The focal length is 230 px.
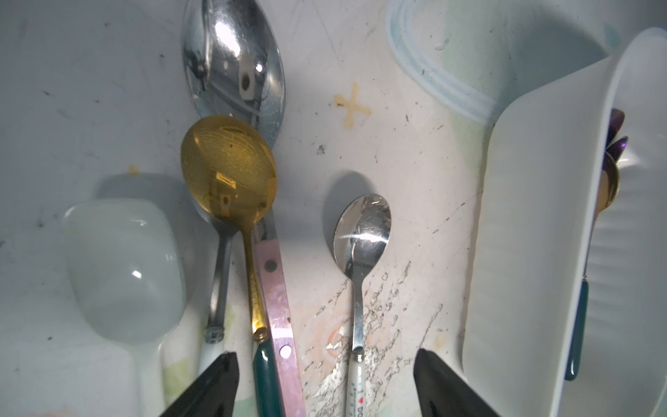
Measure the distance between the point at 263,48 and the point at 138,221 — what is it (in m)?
0.081

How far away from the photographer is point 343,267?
0.136 m

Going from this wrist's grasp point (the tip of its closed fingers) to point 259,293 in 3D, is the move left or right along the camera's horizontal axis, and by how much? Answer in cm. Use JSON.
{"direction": "left", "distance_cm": 3.4}

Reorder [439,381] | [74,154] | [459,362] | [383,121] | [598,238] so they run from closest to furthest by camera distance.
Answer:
[439,381] < [74,154] < [383,121] < [459,362] < [598,238]

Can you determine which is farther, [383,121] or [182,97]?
[383,121]

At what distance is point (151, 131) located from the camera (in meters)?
0.103

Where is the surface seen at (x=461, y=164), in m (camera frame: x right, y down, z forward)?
(0.096, -0.038, 0.167)

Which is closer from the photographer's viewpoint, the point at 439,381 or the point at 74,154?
the point at 439,381

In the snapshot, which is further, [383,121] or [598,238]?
[598,238]

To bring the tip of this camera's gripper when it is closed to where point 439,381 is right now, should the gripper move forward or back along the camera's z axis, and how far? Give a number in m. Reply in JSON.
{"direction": "back", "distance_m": 0.022}

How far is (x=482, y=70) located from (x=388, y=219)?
131 mm

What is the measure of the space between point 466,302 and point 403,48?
6.96 inches

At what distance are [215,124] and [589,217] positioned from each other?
0.582 feet

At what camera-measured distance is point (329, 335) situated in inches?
5.77

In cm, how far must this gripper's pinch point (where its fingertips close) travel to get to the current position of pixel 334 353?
6.1

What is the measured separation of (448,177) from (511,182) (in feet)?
0.119

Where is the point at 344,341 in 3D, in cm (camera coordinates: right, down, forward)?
(1.1, 7.3, 15.1)

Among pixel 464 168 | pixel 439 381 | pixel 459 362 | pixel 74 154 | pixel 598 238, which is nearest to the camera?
pixel 439 381

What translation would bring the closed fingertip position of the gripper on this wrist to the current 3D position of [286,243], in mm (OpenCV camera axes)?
(-23, -38, 35)

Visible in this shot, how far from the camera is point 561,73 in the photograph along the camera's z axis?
19.4 centimetres

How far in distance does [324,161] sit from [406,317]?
117 millimetres

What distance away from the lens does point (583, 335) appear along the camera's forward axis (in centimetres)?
21.9

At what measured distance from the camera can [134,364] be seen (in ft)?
0.355

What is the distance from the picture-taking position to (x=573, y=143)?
0.117 m

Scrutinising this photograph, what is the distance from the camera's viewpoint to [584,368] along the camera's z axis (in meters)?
0.210

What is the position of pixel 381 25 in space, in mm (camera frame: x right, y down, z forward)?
(31, -105, 135)

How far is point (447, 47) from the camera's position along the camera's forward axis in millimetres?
152
